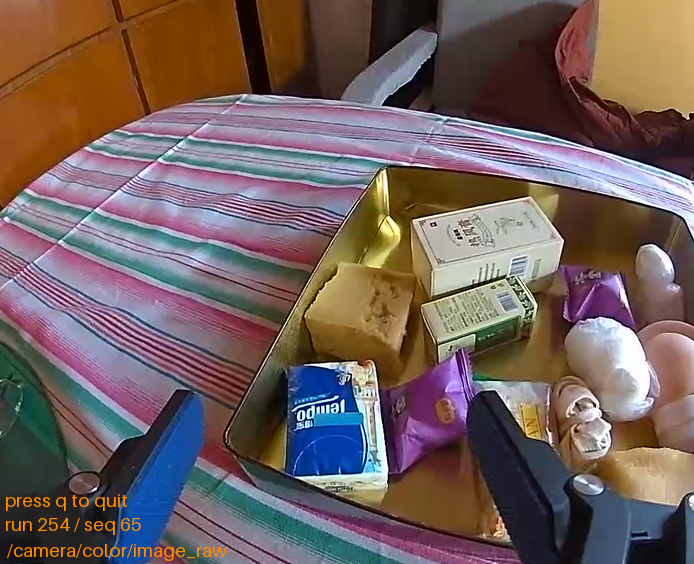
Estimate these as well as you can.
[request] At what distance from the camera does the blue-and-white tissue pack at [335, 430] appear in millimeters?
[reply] Depth: 227 millimetres.
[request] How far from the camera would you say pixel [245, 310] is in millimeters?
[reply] Depth: 330 millimetres.
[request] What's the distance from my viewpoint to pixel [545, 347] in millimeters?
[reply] I'd say 282 millimetres.
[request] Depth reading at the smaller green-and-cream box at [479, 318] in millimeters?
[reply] I'd estimate 269 millimetres.
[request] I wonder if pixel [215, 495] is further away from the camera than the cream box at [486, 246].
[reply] no
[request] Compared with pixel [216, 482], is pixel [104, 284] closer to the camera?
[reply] no
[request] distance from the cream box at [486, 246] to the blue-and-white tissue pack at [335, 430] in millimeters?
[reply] The distance is about 156 millimetres.
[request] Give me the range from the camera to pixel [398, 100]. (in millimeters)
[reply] It's about 1038 millimetres away.
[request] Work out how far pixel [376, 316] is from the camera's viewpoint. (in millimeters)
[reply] About 281 millimetres.
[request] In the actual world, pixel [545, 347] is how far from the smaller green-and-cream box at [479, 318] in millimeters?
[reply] I'd say 60 millimetres.
